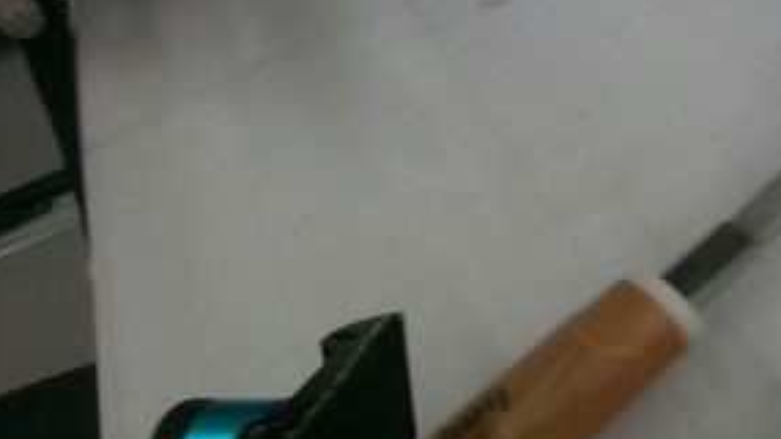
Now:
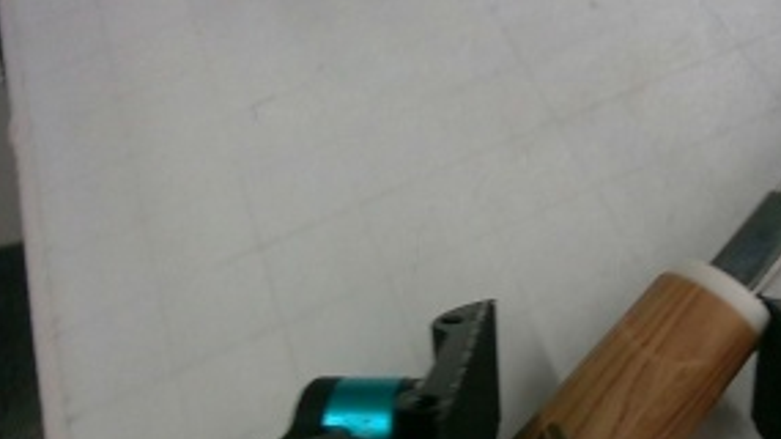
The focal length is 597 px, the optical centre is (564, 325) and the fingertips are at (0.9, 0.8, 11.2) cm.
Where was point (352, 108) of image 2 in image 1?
[376, 220]
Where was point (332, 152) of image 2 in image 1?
[360, 259]
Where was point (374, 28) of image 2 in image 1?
[394, 152]
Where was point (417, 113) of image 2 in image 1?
[434, 220]
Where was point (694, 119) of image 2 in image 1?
[679, 204]
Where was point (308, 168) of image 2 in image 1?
[339, 275]
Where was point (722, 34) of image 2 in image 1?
[698, 128]
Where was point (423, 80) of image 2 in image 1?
[438, 191]
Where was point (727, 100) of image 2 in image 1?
[708, 185]
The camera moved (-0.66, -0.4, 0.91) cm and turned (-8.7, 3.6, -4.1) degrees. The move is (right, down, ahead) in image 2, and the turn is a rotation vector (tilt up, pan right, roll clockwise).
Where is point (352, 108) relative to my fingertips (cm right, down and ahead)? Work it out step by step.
Same point in image 1: (376, 220)
Lens distortion: small, but there's too little parallax to triangulate reliably
Depth ≈ 13.9 cm
Right of the camera = (x − centre x) × depth / focal length = (352 − 564) × 13.9 / 597 = -4.9 cm
Down from the camera = (y − centre y) × depth / focal length = (108 − 325) × 13.9 / 597 = -5.1 cm
Offset = (right, down, depth) − fingertips = (-4.9, -5.1, 13.9) − (0.9, 0.8, 11.2) = (-5.8, -5.9, 2.7) cm
Would closing now pinch that exact spot? no
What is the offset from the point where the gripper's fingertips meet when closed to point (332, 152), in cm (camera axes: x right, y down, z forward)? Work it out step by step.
Same point in image 1: (360, 259)
Lens distortion: small
With the camera's turn undone = (360, 259) rotated by (8.7, -3.6, 4.1) degrees = (319, 145)
Shift in x = 319 − 332 = -13 px
Pixels from centre = 319 − 564 = -245 px
Depth = (focal length × move right − pixels from centre × move ahead) / shift = (597 × (-0.66) − (-245) × 0.91) / (-13) = (-394.02 − (-222.95)) / (-13) = -171.07 / (-13) = 13.2 cm
Right of the camera = (x − centre x) × depth / focal length = (332 − 564) × 13.2 / 597 = -5.1 cm
Down from the camera = (y − centre y) × depth / focal length = (152 − 325) × 13.2 / 597 = -3.8 cm
Offset = (right, down, depth) − fingertips = (-5.1, -3.8, 13.2) − (0.9, 0.8, 11.2) = (-6.0, -4.6, 2.0) cm
Would closing now pinch that exact spot? no
